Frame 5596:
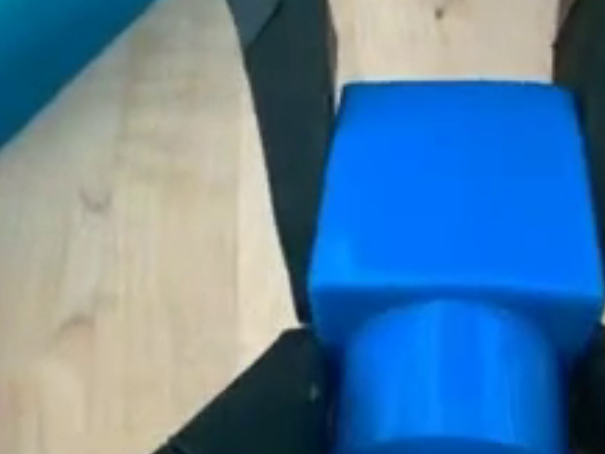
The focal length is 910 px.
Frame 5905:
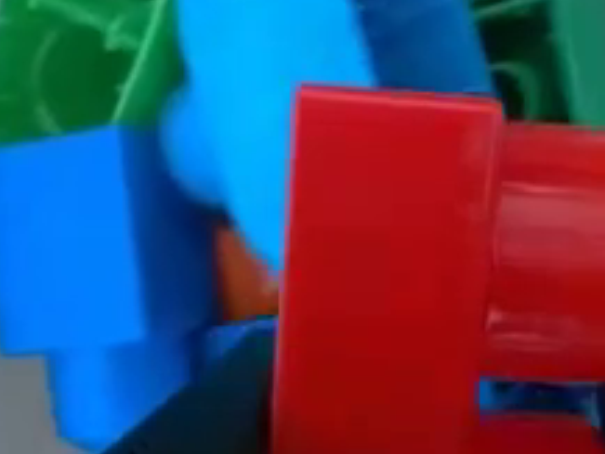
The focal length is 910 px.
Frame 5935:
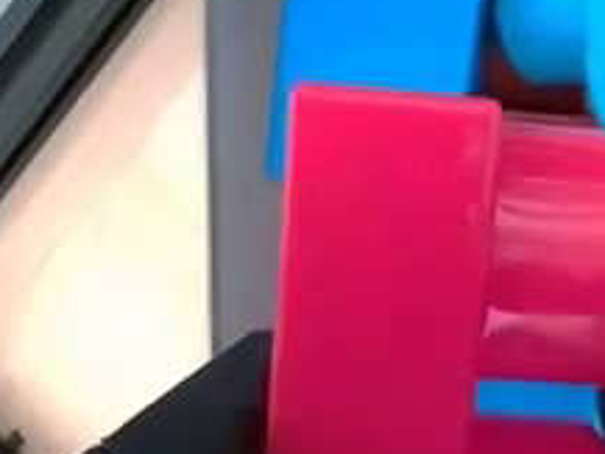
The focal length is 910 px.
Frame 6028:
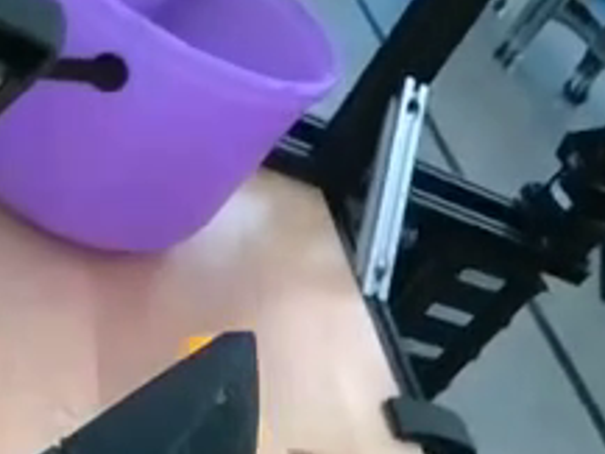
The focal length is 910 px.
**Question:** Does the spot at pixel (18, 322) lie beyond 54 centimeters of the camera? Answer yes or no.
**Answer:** no

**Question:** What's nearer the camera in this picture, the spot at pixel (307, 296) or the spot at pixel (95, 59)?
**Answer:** spot at pixel (95, 59)

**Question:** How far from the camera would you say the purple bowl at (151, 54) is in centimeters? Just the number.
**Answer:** 37.0

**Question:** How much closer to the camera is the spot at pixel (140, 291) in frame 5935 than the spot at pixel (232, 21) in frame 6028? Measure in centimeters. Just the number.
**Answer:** 28.1

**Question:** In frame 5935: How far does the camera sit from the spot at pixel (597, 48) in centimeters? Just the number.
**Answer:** 12.3

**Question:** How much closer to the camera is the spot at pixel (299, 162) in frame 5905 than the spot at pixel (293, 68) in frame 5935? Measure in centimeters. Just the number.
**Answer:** 6.4

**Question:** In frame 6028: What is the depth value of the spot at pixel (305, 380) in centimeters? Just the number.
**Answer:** 47.9

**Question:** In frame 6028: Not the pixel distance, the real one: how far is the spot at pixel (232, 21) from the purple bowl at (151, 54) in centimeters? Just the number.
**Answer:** 15.6

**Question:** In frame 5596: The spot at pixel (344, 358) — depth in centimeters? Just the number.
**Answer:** 9.9

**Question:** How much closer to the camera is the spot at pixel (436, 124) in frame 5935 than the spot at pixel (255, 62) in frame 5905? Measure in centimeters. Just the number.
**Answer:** 6.2

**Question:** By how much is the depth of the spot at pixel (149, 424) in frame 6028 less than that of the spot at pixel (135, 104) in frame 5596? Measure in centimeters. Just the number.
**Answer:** 27.9

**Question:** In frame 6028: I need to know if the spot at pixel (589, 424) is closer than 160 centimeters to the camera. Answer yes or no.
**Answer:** no

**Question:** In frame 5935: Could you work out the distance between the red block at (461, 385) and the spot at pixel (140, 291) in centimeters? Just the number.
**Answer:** 16.7

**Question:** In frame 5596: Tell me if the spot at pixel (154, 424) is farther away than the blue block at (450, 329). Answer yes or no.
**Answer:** yes

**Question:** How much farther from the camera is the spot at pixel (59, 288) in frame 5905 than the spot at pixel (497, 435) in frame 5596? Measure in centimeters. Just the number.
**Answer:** 7.5

